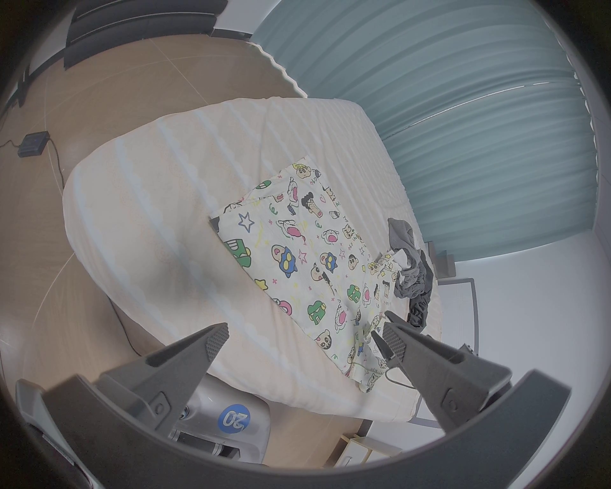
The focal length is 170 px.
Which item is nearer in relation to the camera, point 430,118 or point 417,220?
point 430,118

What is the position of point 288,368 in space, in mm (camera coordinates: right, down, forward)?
(-29, 218, 248)

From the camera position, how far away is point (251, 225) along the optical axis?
0.226m

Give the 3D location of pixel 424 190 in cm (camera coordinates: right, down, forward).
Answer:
(114.5, -51.8, 131.9)

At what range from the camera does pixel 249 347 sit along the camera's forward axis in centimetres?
21.5

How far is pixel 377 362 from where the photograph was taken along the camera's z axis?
0.358 meters

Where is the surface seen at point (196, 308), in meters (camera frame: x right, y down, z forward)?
(-0.139, 0.082, 0.181)

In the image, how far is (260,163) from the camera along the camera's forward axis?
29.1cm

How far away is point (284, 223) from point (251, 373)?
0.257 m

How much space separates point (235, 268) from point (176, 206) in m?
0.117

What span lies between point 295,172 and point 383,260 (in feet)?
1.290

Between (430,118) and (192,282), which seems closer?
(192,282)

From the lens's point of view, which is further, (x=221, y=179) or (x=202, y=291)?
(x=221, y=179)

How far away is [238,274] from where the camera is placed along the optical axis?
0.224m

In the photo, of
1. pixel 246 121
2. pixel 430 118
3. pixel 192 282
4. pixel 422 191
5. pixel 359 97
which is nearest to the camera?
pixel 192 282

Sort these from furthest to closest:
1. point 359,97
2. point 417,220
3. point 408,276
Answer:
point 417,220 > point 359,97 > point 408,276

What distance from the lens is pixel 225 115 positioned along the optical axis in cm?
25.5

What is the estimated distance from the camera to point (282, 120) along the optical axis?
361 millimetres

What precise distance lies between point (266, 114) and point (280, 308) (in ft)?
1.400

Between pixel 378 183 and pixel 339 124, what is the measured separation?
0.323 m

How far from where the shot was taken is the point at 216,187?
227 mm

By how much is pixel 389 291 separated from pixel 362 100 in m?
1.464

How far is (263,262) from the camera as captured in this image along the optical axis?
0.764 feet
